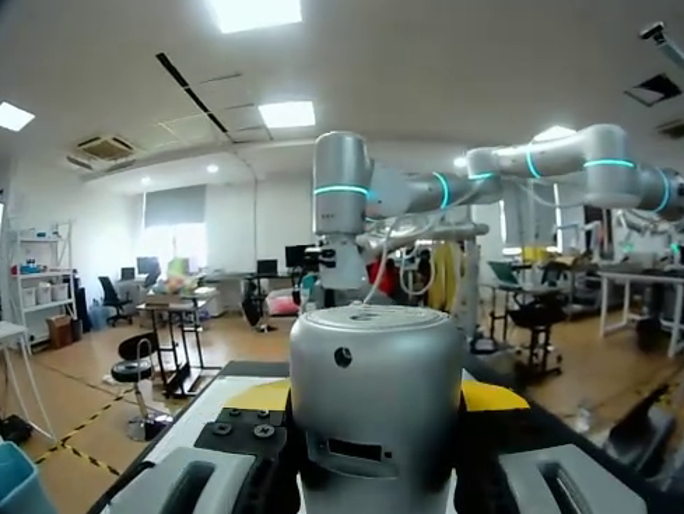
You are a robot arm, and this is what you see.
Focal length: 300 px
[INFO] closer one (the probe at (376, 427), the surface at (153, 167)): the probe at (376, 427)
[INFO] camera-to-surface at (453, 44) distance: 1.8 m
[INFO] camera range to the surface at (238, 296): 4.8 m
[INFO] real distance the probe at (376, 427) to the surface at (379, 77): 2.9 m
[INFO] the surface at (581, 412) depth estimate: 1.2 m
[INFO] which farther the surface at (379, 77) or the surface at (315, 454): the surface at (379, 77)
